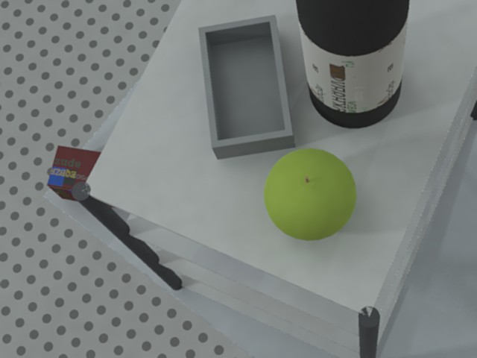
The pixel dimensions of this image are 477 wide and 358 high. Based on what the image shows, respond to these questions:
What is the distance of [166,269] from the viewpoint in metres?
1.172

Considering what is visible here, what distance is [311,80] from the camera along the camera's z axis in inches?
30.52

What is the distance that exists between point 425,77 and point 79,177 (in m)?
0.609

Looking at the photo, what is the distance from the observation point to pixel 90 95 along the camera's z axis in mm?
2317

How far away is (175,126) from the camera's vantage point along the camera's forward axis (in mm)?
855

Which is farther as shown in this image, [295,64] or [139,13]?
[139,13]

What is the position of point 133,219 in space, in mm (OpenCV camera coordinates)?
(-118, 46, 991)

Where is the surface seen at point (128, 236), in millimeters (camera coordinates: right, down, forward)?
(-124, 65, 990)

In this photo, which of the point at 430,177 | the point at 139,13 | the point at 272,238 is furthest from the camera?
the point at 139,13

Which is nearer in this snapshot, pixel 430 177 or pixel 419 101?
pixel 419 101

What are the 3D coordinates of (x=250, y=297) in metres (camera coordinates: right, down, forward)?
(0.014, 0.149, 1.098)

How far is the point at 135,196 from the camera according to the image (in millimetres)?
838

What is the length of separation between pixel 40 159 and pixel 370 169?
5.239 feet

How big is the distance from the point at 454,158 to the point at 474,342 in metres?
0.264

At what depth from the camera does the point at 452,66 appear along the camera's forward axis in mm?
835

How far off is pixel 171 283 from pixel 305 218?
1.719 feet

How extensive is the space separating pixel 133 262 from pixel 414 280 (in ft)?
1.339

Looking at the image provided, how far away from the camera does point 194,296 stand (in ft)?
4.167

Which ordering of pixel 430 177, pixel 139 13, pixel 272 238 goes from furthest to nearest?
pixel 139 13, pixel 430 177, pixel 272 238

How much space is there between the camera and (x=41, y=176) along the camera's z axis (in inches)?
89.15

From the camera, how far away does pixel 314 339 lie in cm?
122.0

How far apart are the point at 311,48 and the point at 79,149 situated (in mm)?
657
